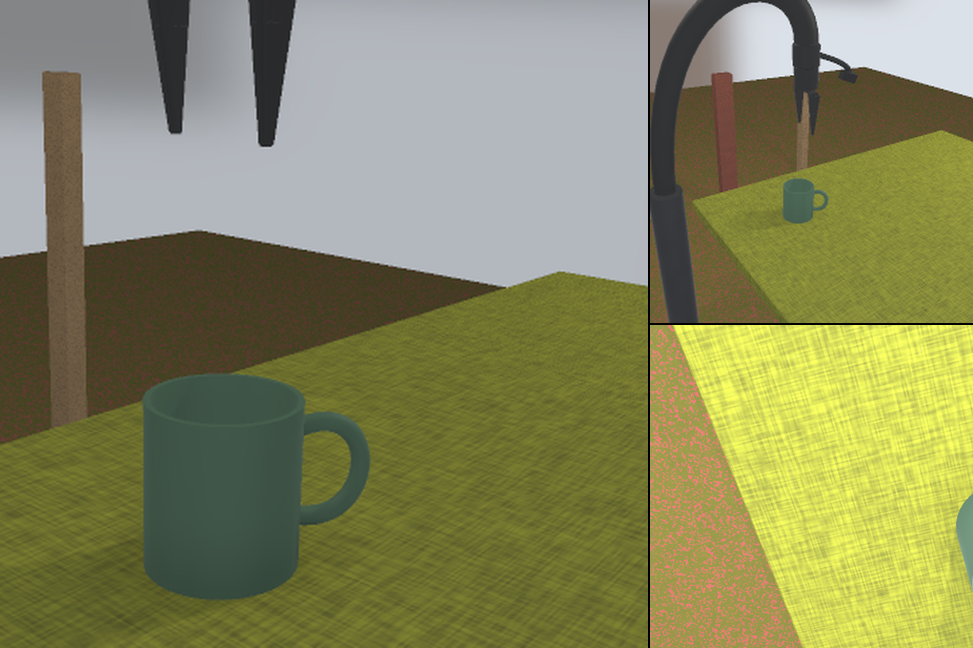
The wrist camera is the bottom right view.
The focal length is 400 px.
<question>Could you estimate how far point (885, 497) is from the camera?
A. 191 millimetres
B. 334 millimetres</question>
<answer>B</answer>
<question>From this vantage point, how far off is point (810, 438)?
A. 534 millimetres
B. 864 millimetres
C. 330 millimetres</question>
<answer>C</answer>
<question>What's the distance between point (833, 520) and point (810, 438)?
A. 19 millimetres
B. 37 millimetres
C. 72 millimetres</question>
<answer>C</answer>
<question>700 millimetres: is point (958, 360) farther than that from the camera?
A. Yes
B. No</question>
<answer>B</answer>
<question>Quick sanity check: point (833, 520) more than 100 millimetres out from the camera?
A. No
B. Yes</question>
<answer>B</answer>
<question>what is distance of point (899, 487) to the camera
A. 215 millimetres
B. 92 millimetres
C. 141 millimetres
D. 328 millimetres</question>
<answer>D</answer>
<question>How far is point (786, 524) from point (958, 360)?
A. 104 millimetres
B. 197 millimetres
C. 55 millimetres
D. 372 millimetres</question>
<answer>B</answer>
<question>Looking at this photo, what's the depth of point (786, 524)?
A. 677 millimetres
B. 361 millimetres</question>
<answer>B</answer>
